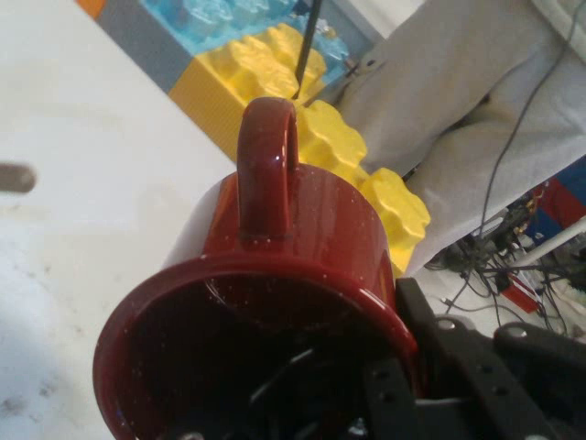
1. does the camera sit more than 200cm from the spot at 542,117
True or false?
false
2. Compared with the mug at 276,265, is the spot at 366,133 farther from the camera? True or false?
true
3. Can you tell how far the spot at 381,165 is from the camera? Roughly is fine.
The spot at 381,165 sits about 103cm away.
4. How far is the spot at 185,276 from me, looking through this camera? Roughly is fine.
I'd estimate 13cm.
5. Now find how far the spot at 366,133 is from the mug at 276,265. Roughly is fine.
My estimate is 88cm.
